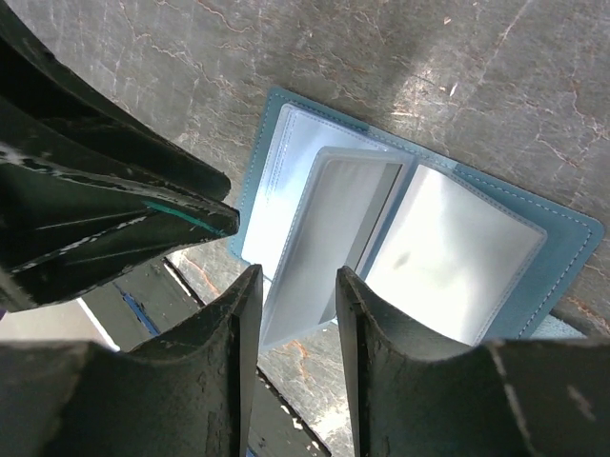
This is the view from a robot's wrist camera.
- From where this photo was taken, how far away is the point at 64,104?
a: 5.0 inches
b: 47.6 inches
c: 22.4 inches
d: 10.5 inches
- a
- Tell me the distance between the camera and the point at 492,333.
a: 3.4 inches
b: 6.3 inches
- b
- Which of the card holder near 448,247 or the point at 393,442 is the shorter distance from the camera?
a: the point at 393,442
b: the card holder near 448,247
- a
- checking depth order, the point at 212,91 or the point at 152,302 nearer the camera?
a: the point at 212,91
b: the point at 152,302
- a
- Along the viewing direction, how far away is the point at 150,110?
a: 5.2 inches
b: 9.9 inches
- b
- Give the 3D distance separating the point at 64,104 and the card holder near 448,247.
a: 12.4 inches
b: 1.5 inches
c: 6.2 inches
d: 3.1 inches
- c
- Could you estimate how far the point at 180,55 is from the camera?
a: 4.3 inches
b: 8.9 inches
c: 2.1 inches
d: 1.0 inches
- b
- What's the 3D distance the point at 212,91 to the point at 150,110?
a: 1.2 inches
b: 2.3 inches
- b
